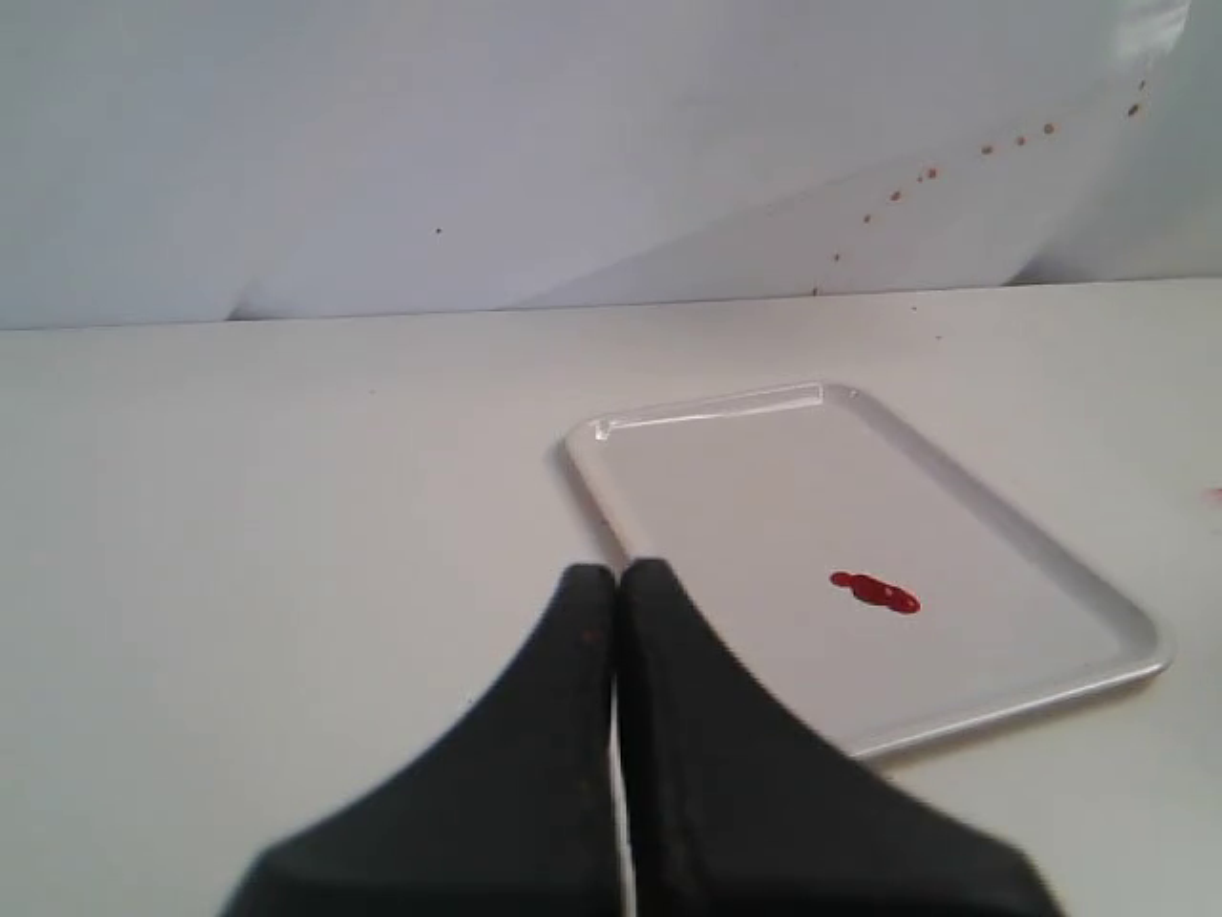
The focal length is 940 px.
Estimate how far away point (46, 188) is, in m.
0.538
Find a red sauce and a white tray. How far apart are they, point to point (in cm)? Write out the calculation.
Red sauce: at (871, 591), depth ≈ 40.5 cm
White tray: at (778, 488), depth ≈ 47.1 cm
Difference across the image ≈ 4.8 cm
Depth difference = 47.1 − 40.5 = 6.6 cm
Straight-line distance = √(difference across the image² + depth difference²) = √(4.8² + 6.6²) = 8.2 cm
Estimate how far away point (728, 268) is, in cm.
67.6
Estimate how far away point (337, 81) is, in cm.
54.1
